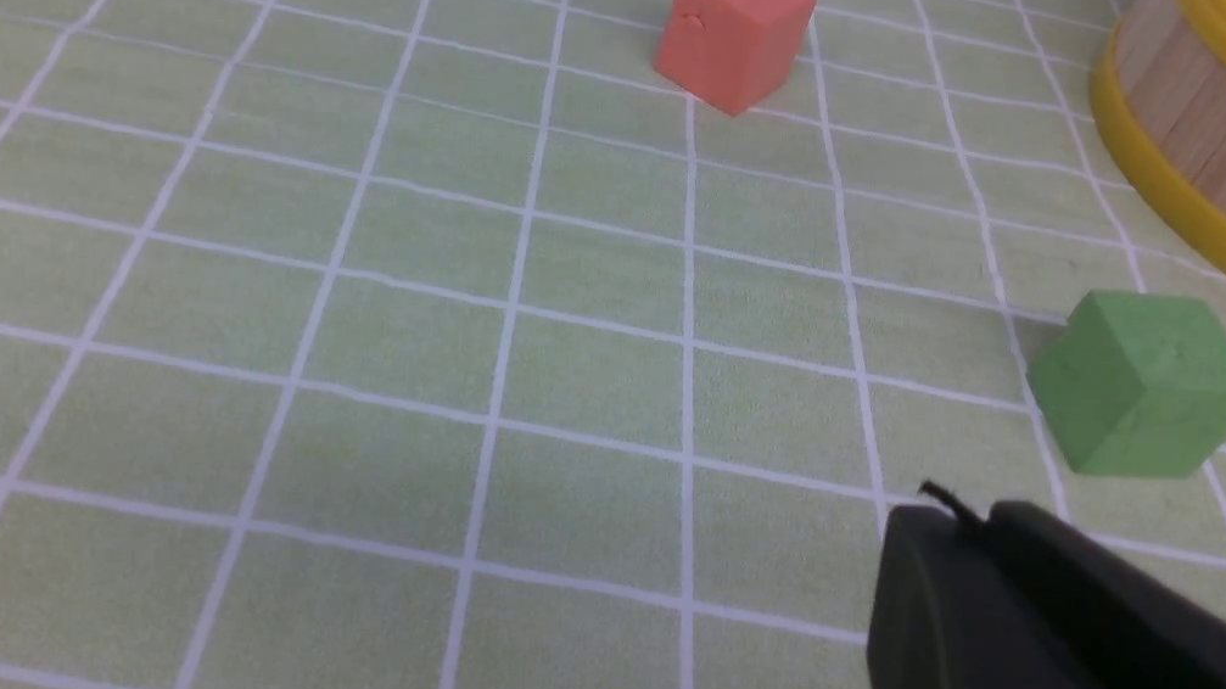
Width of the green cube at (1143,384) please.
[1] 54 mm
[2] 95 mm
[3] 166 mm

1

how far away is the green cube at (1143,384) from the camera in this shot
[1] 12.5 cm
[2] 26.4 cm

2

